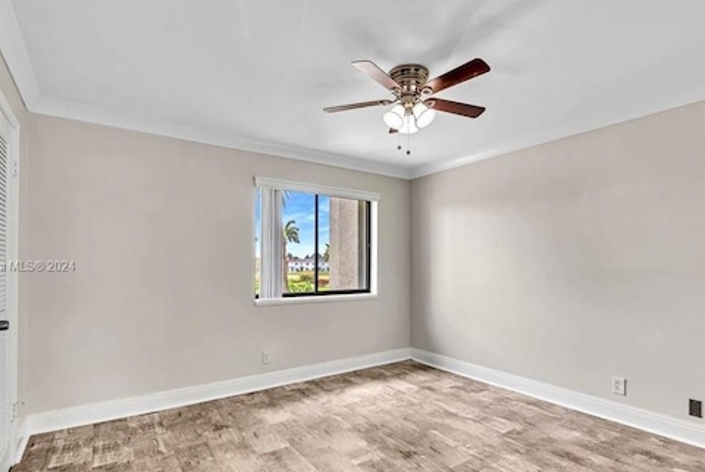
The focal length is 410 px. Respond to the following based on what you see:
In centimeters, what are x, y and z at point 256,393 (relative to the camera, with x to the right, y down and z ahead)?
(-92, 152, 380)

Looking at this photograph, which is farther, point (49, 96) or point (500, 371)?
point (500, 371)

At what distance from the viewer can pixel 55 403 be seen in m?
3.01

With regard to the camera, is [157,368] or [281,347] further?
[281,347]

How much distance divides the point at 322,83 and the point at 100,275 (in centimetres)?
230

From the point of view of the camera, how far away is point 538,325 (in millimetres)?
3738

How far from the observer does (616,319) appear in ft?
10.5

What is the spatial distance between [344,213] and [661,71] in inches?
137

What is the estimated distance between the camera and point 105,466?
7.98 ft

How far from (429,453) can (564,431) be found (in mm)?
1134

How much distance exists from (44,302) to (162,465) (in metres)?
1.57

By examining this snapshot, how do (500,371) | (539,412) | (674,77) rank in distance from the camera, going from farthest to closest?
(500,371) → (539,412) → (674,77)

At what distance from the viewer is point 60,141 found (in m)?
3.19

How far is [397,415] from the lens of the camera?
10.7 ft

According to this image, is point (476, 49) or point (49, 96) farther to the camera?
point (49, 96)

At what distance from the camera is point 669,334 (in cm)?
290

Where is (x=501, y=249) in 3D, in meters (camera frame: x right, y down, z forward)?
(1.53, 0.15, 4.13)

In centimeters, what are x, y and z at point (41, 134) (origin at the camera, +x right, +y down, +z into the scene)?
(-231, -74, 312)

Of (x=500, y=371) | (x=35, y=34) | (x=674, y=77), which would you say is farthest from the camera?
(x=500, y=371)

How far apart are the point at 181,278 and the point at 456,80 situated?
2.77 meters

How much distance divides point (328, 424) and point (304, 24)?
2.72 m

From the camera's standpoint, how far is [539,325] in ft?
12.2

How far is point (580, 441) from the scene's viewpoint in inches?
108
